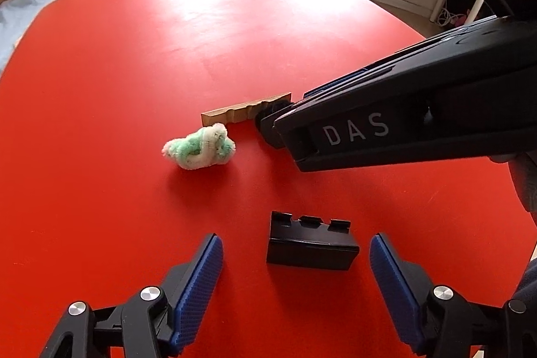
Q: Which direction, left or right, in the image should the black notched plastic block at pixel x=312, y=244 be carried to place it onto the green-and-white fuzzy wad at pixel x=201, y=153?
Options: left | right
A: left
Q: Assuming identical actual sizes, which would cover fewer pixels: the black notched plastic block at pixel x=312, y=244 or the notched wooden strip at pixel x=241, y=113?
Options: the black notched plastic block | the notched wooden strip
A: the notched wooden strip
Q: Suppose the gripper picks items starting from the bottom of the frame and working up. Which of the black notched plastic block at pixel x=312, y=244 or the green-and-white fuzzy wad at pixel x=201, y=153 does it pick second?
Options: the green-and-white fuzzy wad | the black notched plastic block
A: the green-and-white fuzzy wad
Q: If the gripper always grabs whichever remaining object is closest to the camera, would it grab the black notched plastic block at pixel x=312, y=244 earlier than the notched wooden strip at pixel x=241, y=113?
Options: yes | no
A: yes
